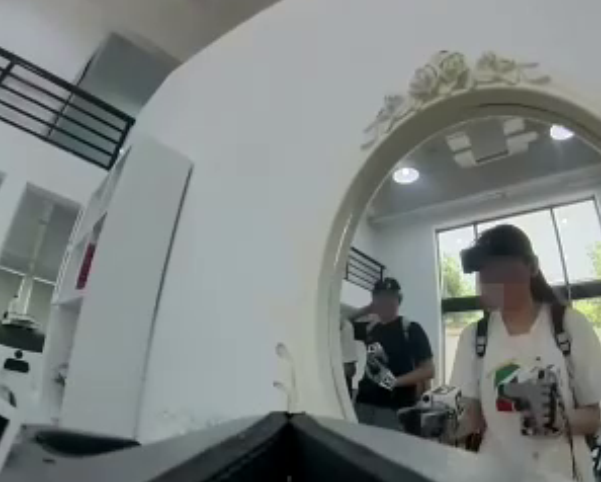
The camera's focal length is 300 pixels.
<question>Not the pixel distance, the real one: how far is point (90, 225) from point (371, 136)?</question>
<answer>The Euclidean distance from point (90, 225) to point (371, 136) measures 1.35 meters.</answer>
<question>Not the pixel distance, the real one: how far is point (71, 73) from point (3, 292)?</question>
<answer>The Euclidean distance from point (71, 73) to point (3, 292) measures 2.97 meters.</answer>
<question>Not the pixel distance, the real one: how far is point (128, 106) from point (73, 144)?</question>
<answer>The Euclidean distance from point (128, 106) to point (73, 144) measures 1.02 meters.</answer>
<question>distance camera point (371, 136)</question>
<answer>The depth of point (371, 136) is 0.50 meters.</answer>
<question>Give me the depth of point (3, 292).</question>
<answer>Measured from the camera, point (3, 292) is 2.82 meters away.</answer>
